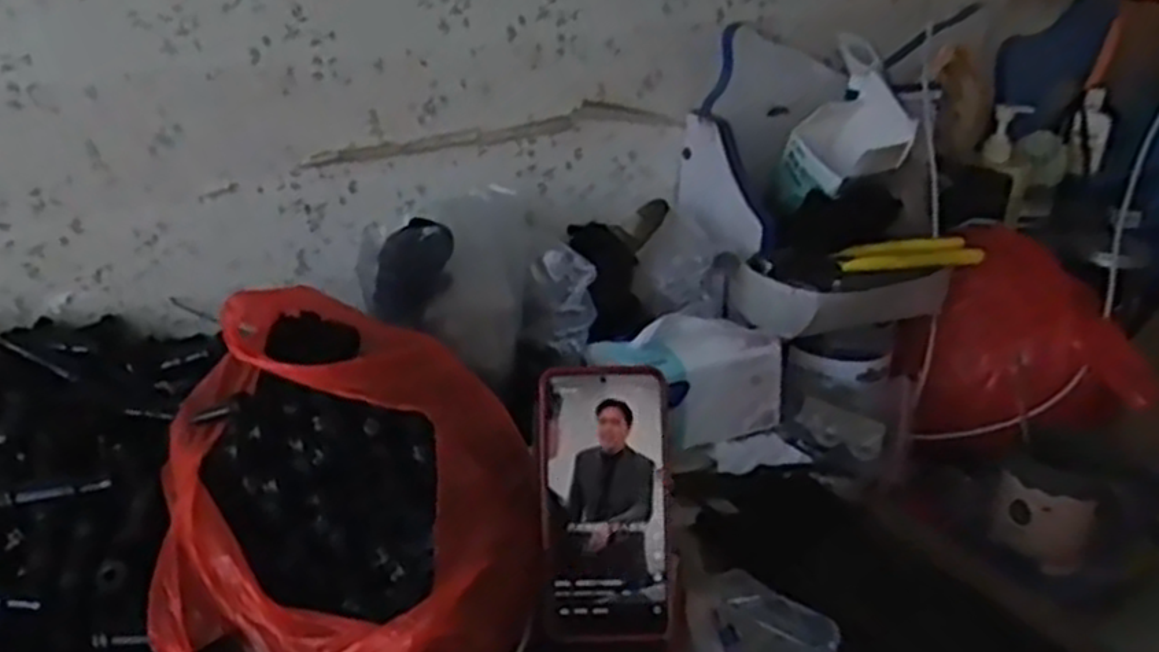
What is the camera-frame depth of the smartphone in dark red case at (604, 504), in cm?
61.4
